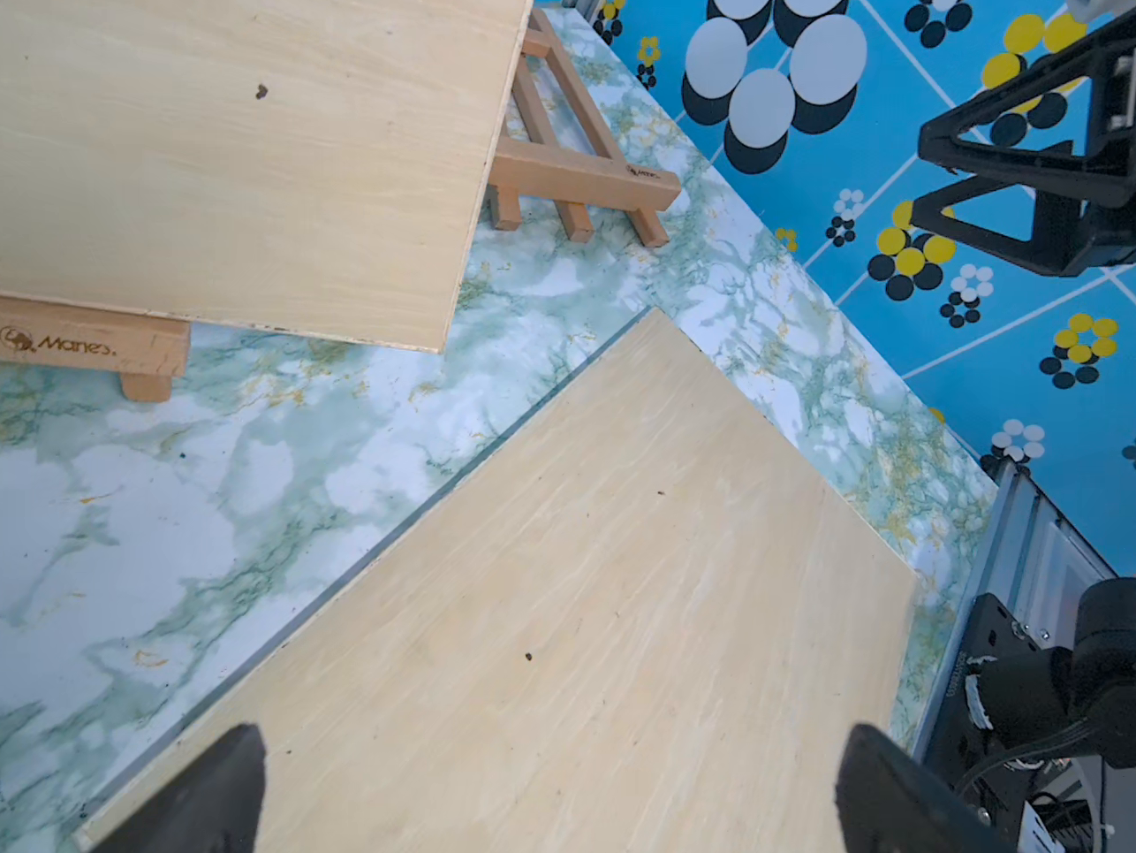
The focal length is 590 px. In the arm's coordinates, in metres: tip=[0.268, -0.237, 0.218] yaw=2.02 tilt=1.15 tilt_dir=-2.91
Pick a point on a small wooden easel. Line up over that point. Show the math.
Small wooden easel: at (538, 168)
Going straight down, the gripper lands at: (332, 836)
Gap right in the picture ~ 0.068 m
Gap up in the picture ~ 0.406 m
Picture right, in the arm's axes = (cos(yaw), sin(yaw)) = (cos(2.02), sin(2.02)) = (-0.434, 0.901)
Picture up, in the arm's axes = (-sin(yaw), cos(yaw)) = (-0.901, -0.434)
Move = gap right * picture right + gap up * picture up = 0.068 * (-0.434, 0.901) + 0.406 * (-0.901, -0.434) = (-0.395, -0.115) m
New position = tip + move = (0.268, -0.237) + (-0.395, -0.115) = (-0.127, -0.352) m
Distance to move = sqrt((-0.395)**2 + (-0.115)**2) = 0.411 m
Lined up before the move (within 0.02 m)? 0.411 >= 0.02, so no
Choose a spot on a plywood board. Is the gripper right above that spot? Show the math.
Plywood board: at (555, 716)
Going straight down, the gripper lands at: (332, 836)
Gap right in the picture ~ 0.101 m
Gap up in the picture ~ 0.050 m
Picture right, in the arm's axes = (cos(yaw), sin(yaw)) = (cos(2.02), sin(2.02)) = (-0.434, 0.901)
Picture up, in the arm's axes = (-sin(yaw), cos(yaw)) = (-0.901, -0.434)
Move = gap right * picture right + gap up * picture up = 0.101 * (-0.434, 0.901) + 0.050 * (-0.901, -0.434) = (-0.089, 0.069) m
New position = tip + move = (0.268, -0.237) + (-0.089, 0.069) = (0.179, -0.168) m
Distance to move = sqrt((-0.089)**2 + 0.069**2) = 0.113 m
Lined up (within 0.02 m)? 0.113 >= 0.02, so no
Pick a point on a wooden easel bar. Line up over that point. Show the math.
Wooden easel bar: at (49, 333)
Going straight down, the gripper lands at: (332, 836)
Gap right in the picture ~ -0.150 m
Gap up in the picture ~ 0.153 m
Picture right, in the arm's axes = (cos(yaw), sin(yaw)) = (cos(2.02), sin(2.02)) = (-0.434, 0.901)
Picture up, in the arm's axes = (-sin(yaw), cos(yaw)) = (-0.901, -0.434)
Move = gap right * picture right + gap up * picture up = -0.150 * (-0.434, 0.901) + 0.153 * (-0.901, -0.434) = (-0.073, -0.202) m
New position = tip + move = (0.268, -0.237) + (-0.073, -0.202) = (0.195, -0.439) m
Distance to move = sqrt((-0.073)**2 + (-0.202)**2) = 0.215 m
Lined up before the move (within 0.02 m)? 0.215 >= 0.02, so no
